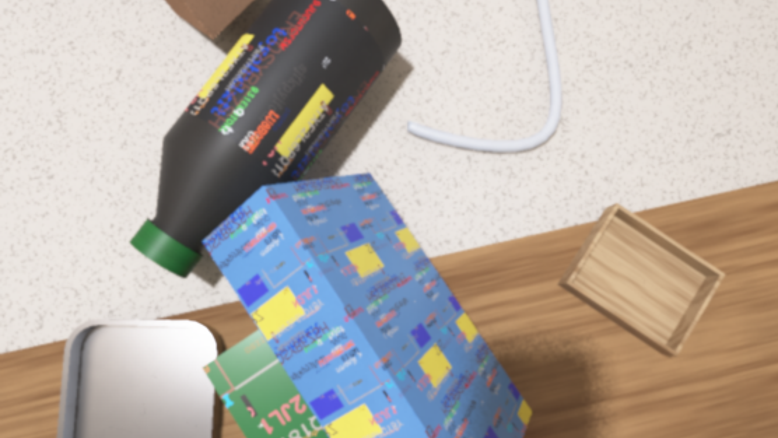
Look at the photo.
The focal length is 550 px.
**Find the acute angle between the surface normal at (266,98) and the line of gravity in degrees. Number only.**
11

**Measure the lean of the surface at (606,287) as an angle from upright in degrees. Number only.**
90

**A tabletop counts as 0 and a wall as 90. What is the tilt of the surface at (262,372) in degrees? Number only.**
0

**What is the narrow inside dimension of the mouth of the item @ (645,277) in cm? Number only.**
4.6

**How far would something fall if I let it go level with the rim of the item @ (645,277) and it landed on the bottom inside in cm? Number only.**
1.2

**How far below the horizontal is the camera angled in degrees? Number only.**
80

